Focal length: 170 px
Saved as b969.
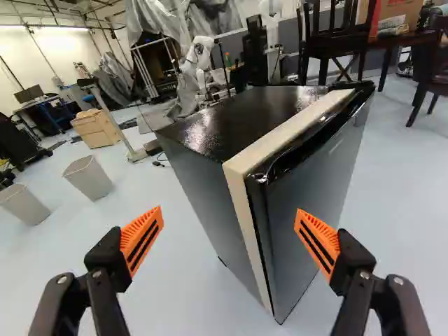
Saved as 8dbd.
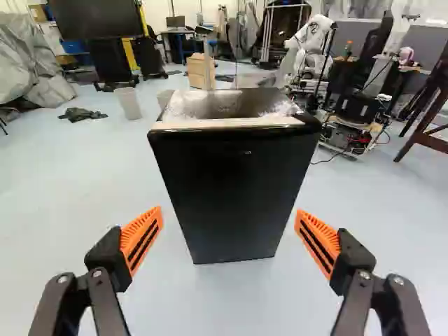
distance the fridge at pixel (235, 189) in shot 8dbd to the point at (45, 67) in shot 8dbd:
176.3 inches
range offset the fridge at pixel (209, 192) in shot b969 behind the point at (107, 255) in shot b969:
11.9 inches
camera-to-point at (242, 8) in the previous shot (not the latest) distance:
122.0 inches
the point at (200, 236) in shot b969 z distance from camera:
44.5 inches
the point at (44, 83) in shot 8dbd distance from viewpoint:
111.9 inches
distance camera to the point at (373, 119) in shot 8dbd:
54.5 inches
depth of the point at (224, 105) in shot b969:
22.5 inches
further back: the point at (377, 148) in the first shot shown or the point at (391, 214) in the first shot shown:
The point at (377, 148) in the first shot shown
